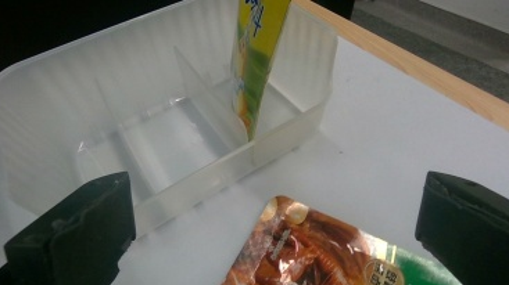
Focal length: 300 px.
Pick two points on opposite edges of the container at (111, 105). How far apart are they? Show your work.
Physical size ≈ 23.6 cm
Edges: (0, 178), (335, 51)
Size in pixels = √((335 - 0)² + (178 - 51)²) = 358 px
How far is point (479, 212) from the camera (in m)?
0.069
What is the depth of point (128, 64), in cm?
27.1
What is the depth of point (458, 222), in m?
0.074
